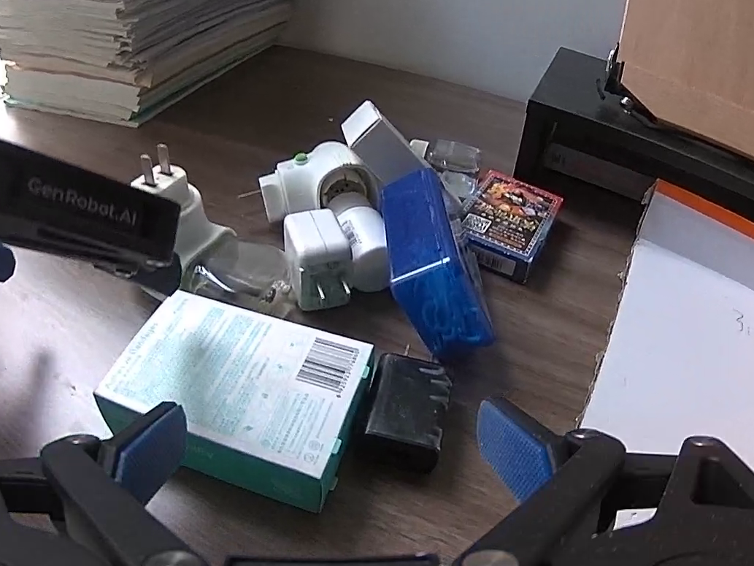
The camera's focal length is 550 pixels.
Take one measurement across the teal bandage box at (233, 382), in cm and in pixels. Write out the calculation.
Actual size ≈ 7.2 cm
Edges: (202, 473), (258, 313)
Size in pixels = √((258 - 202)² + (473 - 313)²) = 170 px
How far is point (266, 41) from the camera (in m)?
0.61
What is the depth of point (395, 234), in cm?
25.6
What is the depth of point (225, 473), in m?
0.20
